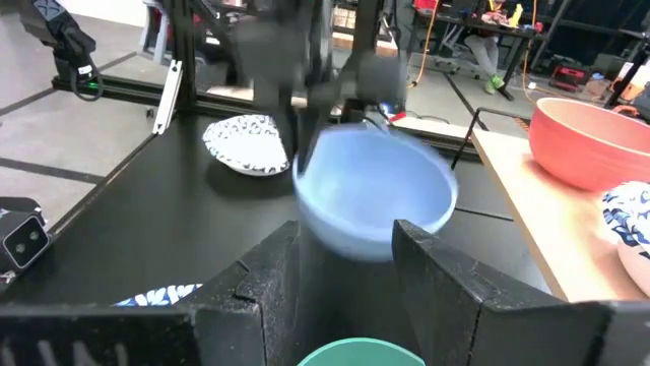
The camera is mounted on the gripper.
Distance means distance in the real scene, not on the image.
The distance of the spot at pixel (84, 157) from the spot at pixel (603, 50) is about 5.490 m.
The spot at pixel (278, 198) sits 0.513 m from the camera.
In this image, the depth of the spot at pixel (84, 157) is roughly 1.813 m.
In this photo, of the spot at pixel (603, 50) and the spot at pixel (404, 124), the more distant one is the spot at pixel (603, 50).
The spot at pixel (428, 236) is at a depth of 0.092 m.
